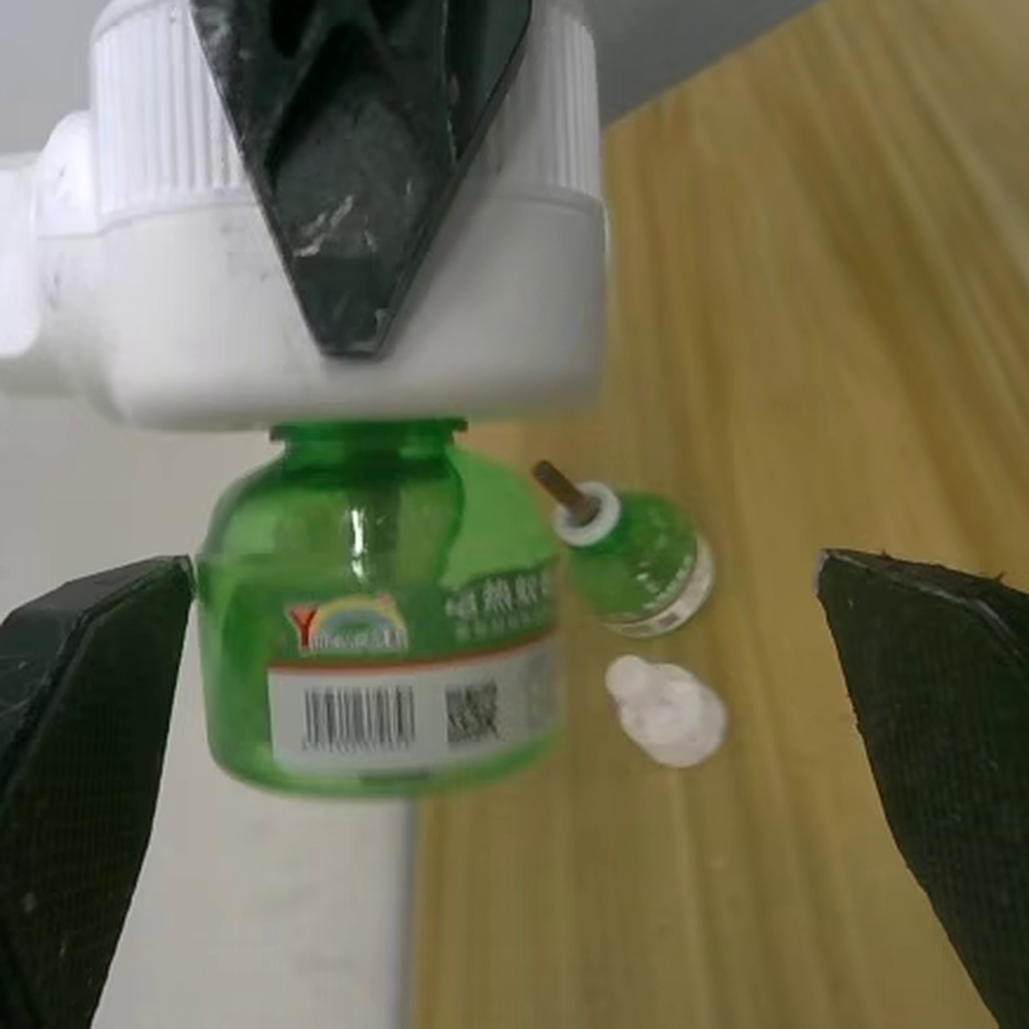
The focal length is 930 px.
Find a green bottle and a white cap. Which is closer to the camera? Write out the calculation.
Green bottle: at (377, 608), depth ≈ 9.5 cm
White cap: at (665, 712), depth ≈ 28.2 cm
Compare the depths: 9.5 < 28.2
Answer: green bottle
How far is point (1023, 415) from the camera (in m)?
0.28
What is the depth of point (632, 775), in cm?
29.7
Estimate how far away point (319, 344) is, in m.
0.08
